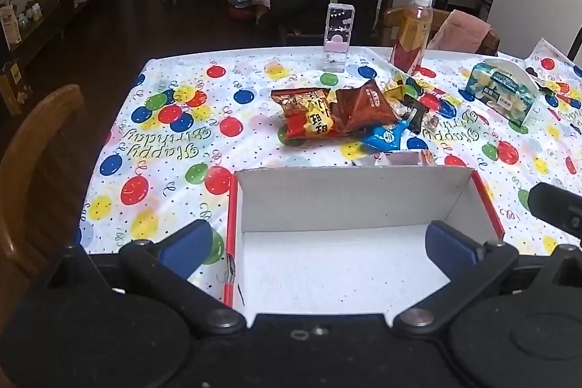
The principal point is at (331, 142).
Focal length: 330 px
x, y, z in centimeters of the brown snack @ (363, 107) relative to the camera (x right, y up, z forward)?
(6.5, 5.9, 50.9)
